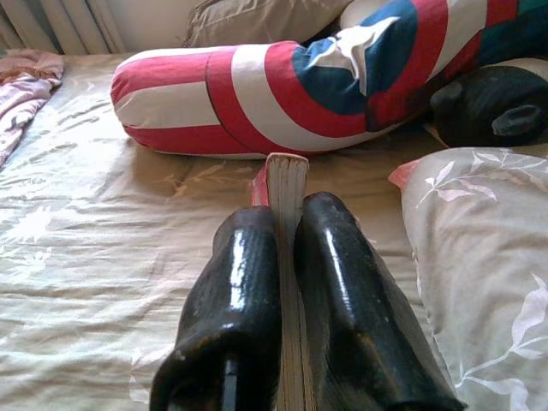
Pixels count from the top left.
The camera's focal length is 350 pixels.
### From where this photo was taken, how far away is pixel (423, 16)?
53.8 cm

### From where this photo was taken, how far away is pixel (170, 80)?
60.5 cm

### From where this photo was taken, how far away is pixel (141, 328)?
43.0 cm

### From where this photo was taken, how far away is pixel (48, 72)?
105.7 cm

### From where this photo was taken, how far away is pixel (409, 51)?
54.4 cm

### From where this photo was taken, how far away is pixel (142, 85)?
62.4 cm

